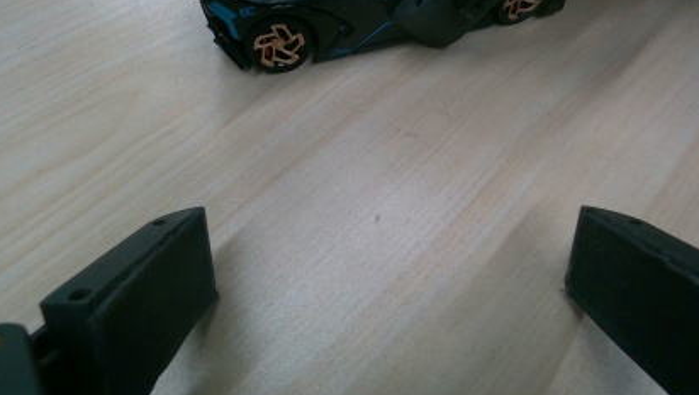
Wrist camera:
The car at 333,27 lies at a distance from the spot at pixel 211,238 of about 8.0 centimeters.
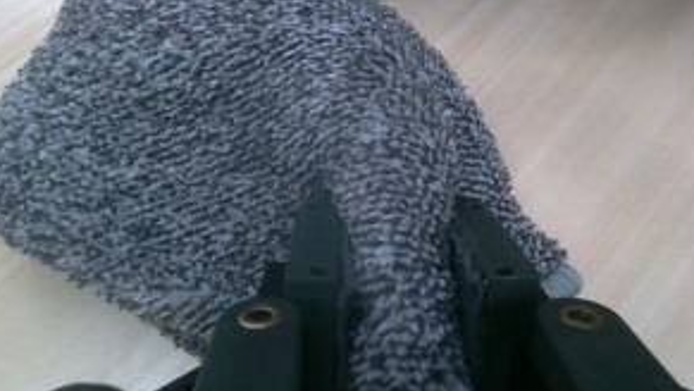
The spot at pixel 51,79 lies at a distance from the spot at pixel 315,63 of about 4.8 centimeters.
